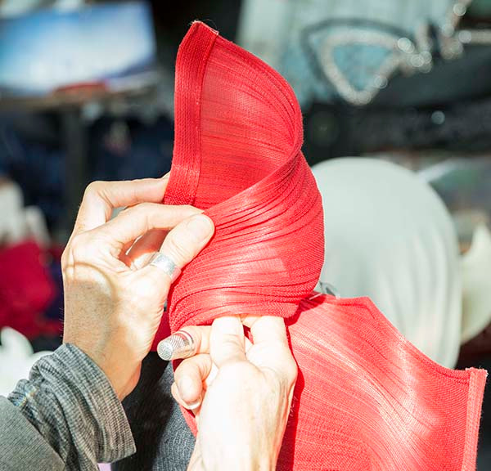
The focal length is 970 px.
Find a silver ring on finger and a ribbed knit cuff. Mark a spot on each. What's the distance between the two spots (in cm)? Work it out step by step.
Silver ring on finger: at (165, 265), depth: about 63.0 cm
Ribbed knit cuff: at (74, 410), depth: about 61.7 cm
Offset in the image plane: about 10.8 cm
Depth offset = 63.0 - 61.7 = 1.3 cm
Distance = sqrt(offset in the image plane^2 + depth offset^2) = sqrt(10.8^2 + 1.3^2) = 10.9 cm
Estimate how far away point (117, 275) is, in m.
0.636
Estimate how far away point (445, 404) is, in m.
0.654
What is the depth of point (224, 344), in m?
0.613
